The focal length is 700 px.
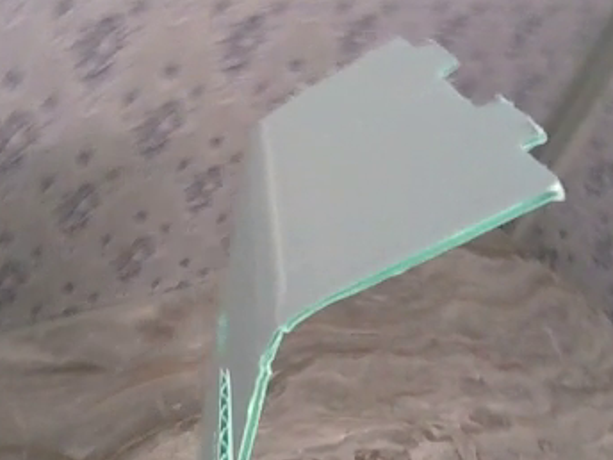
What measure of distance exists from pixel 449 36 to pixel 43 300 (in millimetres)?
436

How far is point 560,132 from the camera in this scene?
2.930ft

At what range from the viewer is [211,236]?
64.5 cm

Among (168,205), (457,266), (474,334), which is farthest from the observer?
(457,266)

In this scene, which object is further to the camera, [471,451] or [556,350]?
[556,350]

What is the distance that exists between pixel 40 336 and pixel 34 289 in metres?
0.039

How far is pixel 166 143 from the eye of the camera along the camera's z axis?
1.788 feet

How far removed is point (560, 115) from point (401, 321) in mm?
352

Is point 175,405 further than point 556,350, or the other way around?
point 556,350

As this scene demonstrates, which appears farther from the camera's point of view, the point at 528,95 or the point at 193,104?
the point at 528,95

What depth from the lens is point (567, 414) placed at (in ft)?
2.200

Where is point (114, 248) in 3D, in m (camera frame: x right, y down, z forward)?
(-0.162, 0.016, 0.577)

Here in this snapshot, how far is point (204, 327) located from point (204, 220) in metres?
0.096

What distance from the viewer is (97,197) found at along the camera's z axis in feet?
1.745

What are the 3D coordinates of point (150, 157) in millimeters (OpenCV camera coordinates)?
(-122, -56, 543)

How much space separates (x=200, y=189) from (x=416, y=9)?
0.238 meters

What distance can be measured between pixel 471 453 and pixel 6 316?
40.4 cm

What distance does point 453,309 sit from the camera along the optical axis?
2.454ft

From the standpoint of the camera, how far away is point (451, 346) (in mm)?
697

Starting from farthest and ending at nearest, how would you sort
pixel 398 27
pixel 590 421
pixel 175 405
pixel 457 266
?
pixel 457 266 > pixel 590 421 > pixel 398 27 > pixel 175 405

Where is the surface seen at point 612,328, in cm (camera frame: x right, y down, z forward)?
(33.4, 11.1, 81.2)

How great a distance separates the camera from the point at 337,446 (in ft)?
1.806

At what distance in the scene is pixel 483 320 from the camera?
29.53 inches
